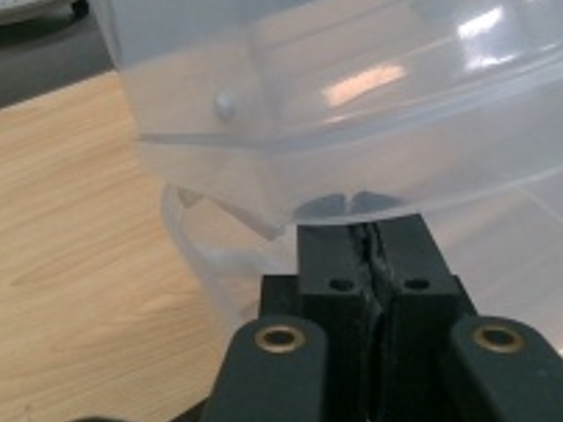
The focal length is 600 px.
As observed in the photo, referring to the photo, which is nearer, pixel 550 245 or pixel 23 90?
pixel 550 245

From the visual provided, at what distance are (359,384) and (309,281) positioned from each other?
0.016 metres

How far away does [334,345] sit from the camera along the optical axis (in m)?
0.083

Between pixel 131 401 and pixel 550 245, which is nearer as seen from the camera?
pixel 131 401

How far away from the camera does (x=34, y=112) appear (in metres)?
0.456

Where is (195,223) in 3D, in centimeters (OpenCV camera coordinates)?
(-5.1, 0.7, 36.2)

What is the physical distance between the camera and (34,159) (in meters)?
0.414

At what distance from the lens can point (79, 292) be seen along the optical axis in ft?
1.078

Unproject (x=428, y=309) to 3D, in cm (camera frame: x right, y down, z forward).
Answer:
(2.0, 1.3, 8.0)

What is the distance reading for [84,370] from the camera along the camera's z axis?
29.4 centimetres

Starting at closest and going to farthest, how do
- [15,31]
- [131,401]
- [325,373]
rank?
[325,373] < [131,401] < [15,31]

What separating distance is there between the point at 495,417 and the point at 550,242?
0.937 ft

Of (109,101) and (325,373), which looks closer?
(325,373)

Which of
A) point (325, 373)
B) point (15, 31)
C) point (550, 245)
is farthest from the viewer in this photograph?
point (15, 31)

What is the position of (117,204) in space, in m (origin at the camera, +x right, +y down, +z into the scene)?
(-0.102, -0.004, 0.377)

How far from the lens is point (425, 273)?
85mm

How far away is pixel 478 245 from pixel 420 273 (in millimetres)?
249

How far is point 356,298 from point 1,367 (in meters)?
0.270

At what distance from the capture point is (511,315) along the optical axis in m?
0.289

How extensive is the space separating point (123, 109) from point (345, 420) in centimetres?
40.2

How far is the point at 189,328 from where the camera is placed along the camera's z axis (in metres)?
0.306

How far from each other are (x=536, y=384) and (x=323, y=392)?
0.91 inches

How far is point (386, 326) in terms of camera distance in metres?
0.084
